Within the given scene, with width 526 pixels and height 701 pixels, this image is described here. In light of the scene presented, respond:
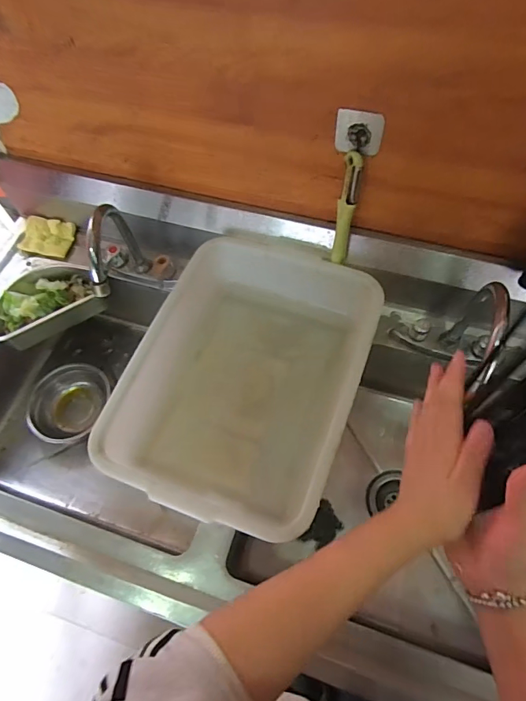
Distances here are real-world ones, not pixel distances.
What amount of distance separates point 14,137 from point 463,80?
0.681 metres

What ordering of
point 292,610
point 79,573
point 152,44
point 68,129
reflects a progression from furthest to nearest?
1. point 68,129
2. point 79,573
3. point 152,44
4. point 292,610

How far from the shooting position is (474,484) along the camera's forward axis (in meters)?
0.332

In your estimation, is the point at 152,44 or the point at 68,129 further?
the point at 68,129

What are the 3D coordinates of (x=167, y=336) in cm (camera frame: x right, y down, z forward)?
(-14.2, -2.1, 64.1)

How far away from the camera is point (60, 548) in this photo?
588 millimetres

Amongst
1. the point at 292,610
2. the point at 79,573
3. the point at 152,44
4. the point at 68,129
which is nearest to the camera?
the point at 292,610

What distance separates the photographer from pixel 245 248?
67.5 cm

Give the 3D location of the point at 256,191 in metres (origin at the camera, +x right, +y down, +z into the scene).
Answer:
(-0.009, -0.245, 0.661)

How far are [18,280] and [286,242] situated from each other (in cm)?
49.8

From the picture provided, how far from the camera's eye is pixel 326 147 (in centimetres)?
56.3

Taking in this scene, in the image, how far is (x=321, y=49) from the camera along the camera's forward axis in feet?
1.535

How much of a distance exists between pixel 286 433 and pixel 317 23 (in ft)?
1.666

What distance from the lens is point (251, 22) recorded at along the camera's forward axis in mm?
462

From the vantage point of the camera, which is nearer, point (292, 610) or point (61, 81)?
point (292, 610)

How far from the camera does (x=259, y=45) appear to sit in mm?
479

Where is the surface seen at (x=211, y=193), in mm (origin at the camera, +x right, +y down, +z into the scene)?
(-84, -254, 694)

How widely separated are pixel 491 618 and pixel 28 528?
1.877 ft

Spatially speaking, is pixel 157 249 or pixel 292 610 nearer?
pixel 292 610

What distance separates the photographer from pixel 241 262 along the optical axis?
2.238 ft

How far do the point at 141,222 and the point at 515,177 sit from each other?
1.986 feet

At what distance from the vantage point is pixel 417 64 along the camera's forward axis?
0.446m

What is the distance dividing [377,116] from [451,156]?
103 millimetres
